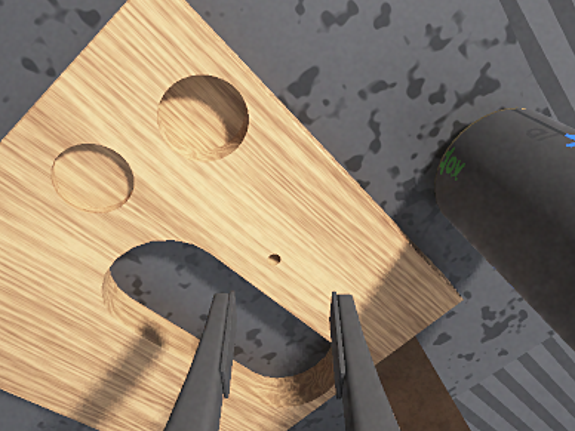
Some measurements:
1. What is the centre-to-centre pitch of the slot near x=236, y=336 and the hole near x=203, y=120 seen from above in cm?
9.0
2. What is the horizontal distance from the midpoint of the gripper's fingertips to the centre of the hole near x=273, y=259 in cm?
1.1
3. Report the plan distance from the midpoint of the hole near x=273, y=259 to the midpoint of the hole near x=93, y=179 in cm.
6.7
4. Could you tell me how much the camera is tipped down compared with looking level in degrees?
57
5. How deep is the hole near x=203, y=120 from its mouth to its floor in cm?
1.0
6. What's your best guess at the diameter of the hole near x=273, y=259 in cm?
0.5
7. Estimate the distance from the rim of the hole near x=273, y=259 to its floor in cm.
0.4
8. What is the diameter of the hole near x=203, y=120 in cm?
2.7
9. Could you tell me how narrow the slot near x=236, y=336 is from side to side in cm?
4.4
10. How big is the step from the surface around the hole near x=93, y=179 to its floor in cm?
0.4
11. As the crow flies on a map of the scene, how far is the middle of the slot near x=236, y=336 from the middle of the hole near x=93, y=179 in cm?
8.3
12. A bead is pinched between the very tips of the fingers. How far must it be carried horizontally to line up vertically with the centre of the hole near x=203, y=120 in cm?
4.8
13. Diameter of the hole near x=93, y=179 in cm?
2.4
